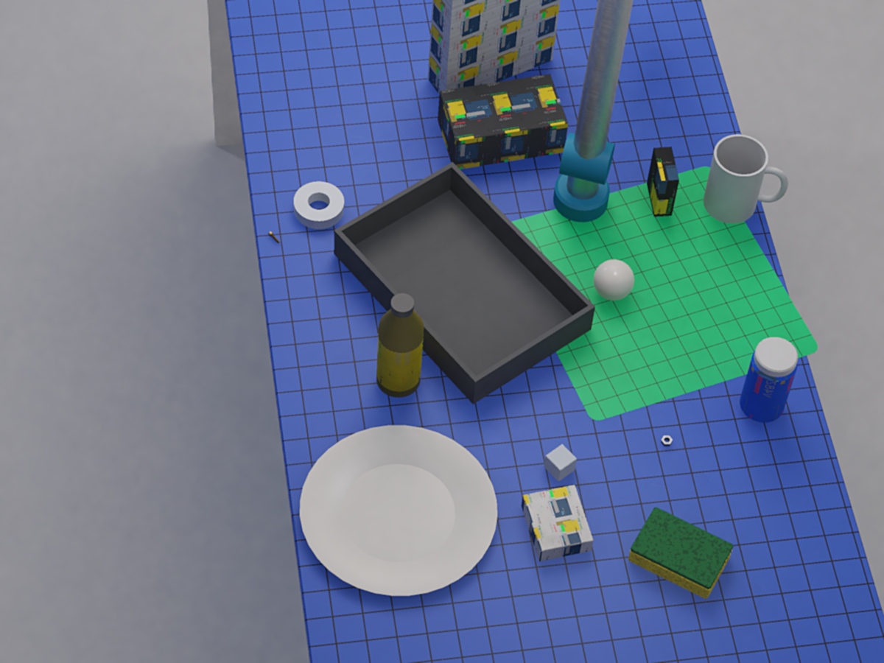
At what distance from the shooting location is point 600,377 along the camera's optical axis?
118.76 inches

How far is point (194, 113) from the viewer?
427.3 centimetres

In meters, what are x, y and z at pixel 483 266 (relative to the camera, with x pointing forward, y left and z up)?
(3.113, -0.059, 0.092)

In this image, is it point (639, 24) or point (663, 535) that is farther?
point (639, 24)

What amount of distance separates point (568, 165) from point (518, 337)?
10.00 inches

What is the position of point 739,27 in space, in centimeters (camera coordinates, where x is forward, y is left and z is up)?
(447.2, -60.1, 61.4)

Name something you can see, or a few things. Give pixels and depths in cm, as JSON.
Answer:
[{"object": "block", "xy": [560, 462], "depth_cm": 290.0}, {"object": "plate", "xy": [398, 510], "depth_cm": 287.6}]

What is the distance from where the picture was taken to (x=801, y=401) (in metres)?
3.01

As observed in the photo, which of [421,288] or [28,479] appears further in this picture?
[28,479]

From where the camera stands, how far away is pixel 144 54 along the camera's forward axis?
14.285 feet

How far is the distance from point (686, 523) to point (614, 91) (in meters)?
0.60

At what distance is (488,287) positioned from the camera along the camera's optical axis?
3092mm

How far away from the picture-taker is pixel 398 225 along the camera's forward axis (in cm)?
314.8

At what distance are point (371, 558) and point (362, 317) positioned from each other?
385 millimetres

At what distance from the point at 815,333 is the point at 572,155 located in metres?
1.11

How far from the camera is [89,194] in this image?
414.5 cm

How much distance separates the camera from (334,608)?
279.4 cm

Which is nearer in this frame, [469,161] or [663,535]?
[663,535]
